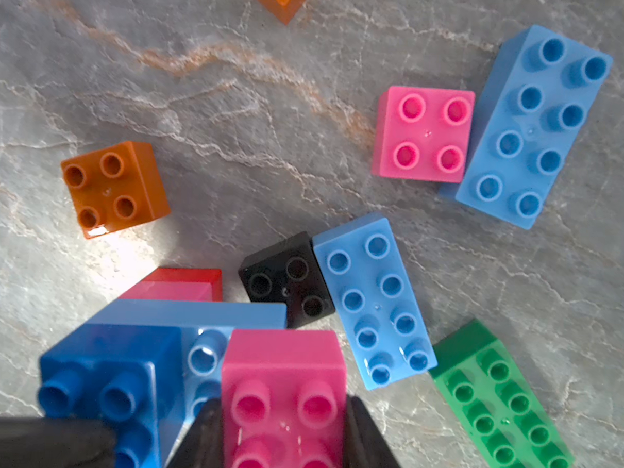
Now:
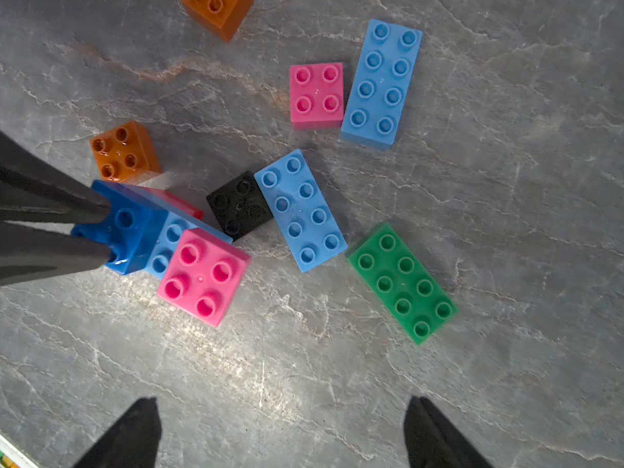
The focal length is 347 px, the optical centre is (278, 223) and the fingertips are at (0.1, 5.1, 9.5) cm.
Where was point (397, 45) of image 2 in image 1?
[573, 77]
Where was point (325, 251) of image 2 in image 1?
[407, 369]
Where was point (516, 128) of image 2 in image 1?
out of view
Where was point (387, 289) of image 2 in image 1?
[487, 431]
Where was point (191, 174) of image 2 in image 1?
[214, 221]
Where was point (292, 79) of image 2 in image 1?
[395, 109]
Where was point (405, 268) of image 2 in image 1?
[518, 407]
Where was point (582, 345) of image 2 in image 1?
out of view
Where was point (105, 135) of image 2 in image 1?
[87, 161]
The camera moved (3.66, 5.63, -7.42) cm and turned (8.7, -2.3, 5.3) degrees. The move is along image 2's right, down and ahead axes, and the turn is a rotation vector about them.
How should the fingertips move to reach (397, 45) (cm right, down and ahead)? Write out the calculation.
In image 1: (573, 77)
Lens distortion: small
Without the rotation = (573, 77) rotated by (-8.7, 2.3, -5.3) degrees = (568, 106)
Parallax in x = 568 - 397 = 171 px
Pixels from centre = 568 - 278 = 290 px
Depth = (focal length * move right - pixels from centre * move ahead) / parallax = (347 * 3.66 - 290 * (-7.42)) / 171 = (1270.02 - (-2151.8)) / 171 = 3421.82 / 171 = 20.0 cm
Right of the camera ≈ 6.8 cm
Down from the camera ≈ -9.6 cm
From the fingertips = (right, down, depth) - fingertips = (6.8, -9.6, 20.0) - (0.1, 5.1, 9.5) = (6.7, -14.7, 10.5) cm
Between the fingers? no
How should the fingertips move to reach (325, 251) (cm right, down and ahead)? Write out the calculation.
In image 1: (407, 369)
Lens distortion: small
Without the rotation = (407, 369) rotated by (-8.7, 2.3, -5.3) degrees = (451, 424)
Parallax in y = 424 - 251 = 173 px
Pixels from centre = 424 - 223 = 201 px
Depth = (focal length * move down - pixels from centre * move ahead) / parallax = (347 * 5.63 - 201 * (-7.42)) / 173 = (1953.61 - (-1491.42)) / 173 = 3445.03 / 173 = 19.9 cm
Right of the camera = (x - centre x) * depth / focal length = (325 - 278) * 19.9 / 347 = 2.7 cm
Down from the camera = (y - centre y) * depth / focal length = (251 - 223) * 19.9 / 347 = 1.6 cm
From the fingertips = (right, down, depth) - fingertips = (2.7, 1.6, 19.9) - (0.1, 5.1, 9.5) = (2.6, -3.5, 10.4) cm
Between the fingers? no
